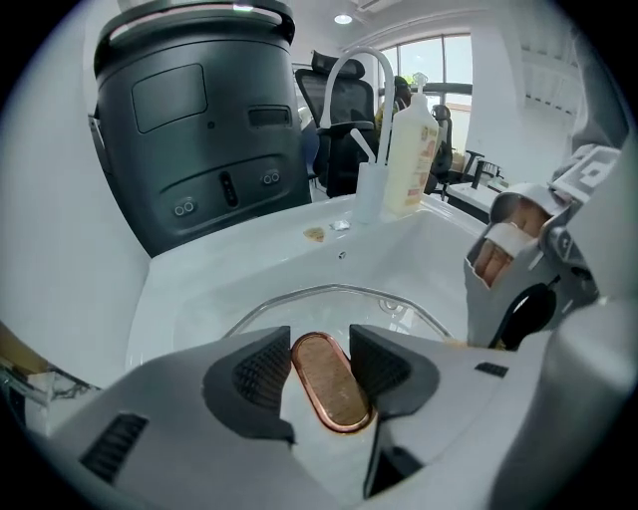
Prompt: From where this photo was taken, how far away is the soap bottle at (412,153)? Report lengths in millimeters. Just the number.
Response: 246

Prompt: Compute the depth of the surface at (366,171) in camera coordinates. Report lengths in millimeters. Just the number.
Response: 243

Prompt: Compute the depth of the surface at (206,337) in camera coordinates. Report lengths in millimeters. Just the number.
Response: 175

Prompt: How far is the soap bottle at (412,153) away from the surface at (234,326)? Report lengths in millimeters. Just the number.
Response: 444

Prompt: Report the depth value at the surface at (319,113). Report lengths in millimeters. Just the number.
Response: 576

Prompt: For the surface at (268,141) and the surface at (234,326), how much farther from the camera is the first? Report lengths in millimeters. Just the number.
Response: 131

